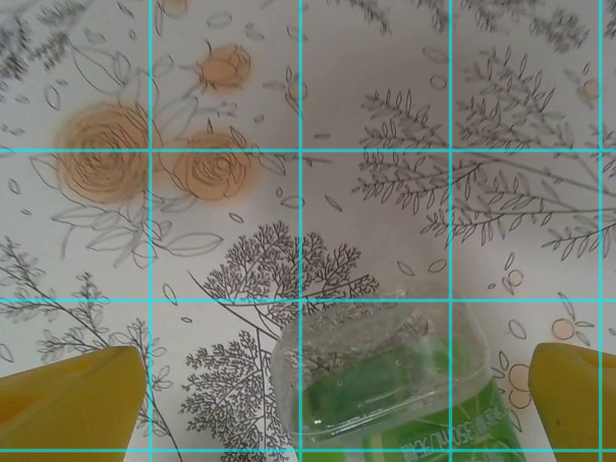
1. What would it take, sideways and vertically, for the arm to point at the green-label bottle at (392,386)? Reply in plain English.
1.3 centimetres to the right and 0.6 centimetres down, then it's aligned.
